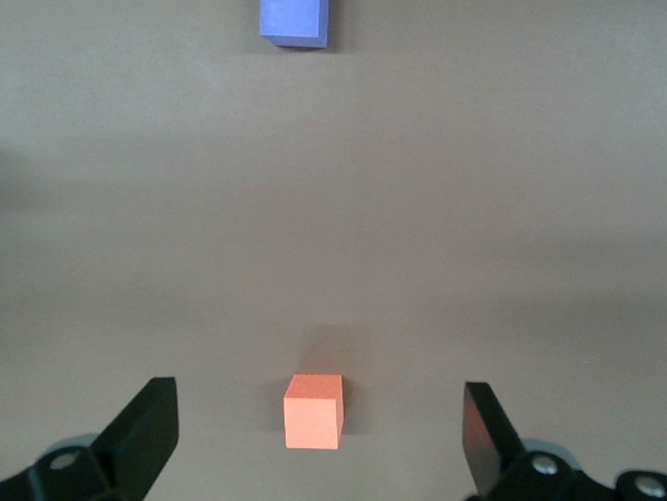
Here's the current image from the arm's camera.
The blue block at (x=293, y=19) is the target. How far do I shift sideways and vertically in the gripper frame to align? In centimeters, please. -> Left by 4.8 centimeters; up by 21.3 centimeters.
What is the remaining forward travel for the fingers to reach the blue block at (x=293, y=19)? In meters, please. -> 0.344 meters.
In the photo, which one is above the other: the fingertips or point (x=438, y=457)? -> The fingertips.
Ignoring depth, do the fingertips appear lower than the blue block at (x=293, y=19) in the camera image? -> Yes.
